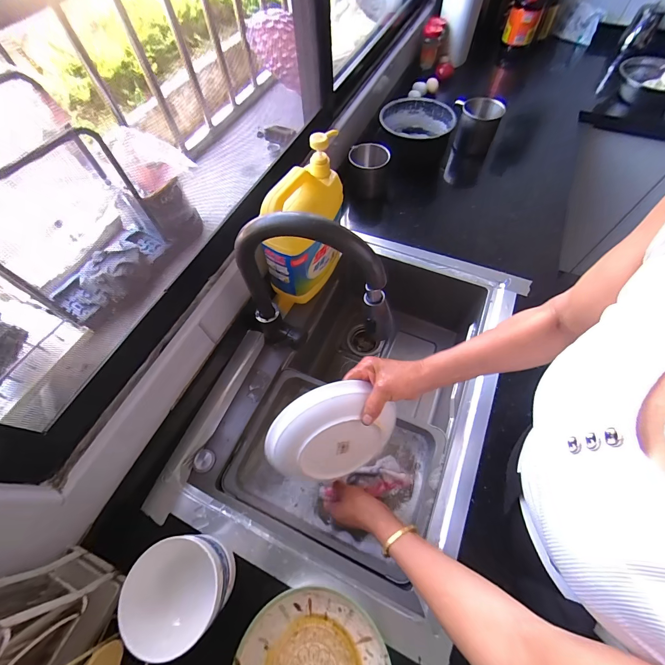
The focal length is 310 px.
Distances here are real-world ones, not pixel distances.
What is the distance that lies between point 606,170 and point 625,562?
4.704 feet

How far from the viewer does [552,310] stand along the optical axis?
0.394 metres

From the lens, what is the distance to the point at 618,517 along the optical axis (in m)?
0.196

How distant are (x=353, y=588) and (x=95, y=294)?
23.97 inches

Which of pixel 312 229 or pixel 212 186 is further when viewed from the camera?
pixel 212 186

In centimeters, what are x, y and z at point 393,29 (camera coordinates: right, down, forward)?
(18.7, -91.9, 94.6)

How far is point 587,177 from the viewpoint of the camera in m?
1.130

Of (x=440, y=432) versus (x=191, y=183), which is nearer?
(x=440, y=432)

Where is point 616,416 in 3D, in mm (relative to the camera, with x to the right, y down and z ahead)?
(199, 59, 217)

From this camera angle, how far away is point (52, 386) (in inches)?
18.69

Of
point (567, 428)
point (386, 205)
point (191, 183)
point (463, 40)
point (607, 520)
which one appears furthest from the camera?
point (463, 40)

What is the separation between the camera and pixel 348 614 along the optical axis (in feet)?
1.429

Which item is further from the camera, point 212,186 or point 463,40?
point 463,40

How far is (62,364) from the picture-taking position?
48.4 cm

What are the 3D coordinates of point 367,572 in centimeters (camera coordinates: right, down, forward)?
(5.5, 37.0, 48.0)

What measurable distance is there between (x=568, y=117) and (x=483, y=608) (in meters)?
1.881

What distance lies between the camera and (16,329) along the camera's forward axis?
430 mm

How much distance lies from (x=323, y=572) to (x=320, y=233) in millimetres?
495

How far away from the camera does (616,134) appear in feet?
3.531

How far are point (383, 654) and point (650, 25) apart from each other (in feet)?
6.637

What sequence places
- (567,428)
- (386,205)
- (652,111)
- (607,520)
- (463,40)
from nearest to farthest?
(607,520) → (567,428) → (386,205) → (652,111) → (463,40)

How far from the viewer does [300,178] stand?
494 mm

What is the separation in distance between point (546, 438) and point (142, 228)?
696mm
